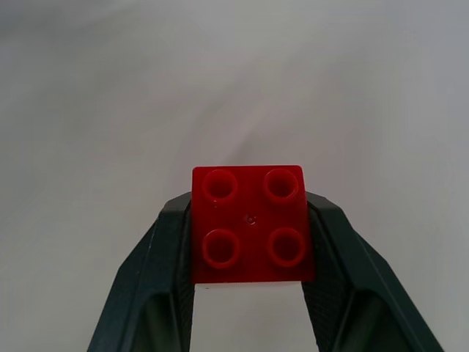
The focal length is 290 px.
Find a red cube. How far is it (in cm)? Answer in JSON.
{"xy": [251, 237], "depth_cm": 7.5}
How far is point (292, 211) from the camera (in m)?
0.078
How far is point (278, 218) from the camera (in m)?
0.077
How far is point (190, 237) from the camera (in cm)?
7.6
